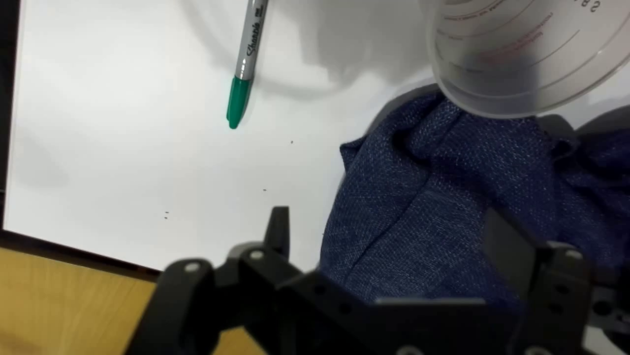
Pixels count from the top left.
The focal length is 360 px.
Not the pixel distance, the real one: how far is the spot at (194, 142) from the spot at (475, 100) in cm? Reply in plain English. roughly 24.6 cm
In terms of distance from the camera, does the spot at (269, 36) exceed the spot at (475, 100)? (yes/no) Yes.
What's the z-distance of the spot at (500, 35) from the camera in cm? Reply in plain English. 20.9 cm from the camera.
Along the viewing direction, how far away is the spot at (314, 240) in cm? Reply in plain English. Approximately 45.3 cm.
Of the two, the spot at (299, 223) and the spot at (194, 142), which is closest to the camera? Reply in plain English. The spot at (194, 142) is closer.
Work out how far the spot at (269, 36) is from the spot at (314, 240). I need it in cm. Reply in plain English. My estimate is 26.3 cm.
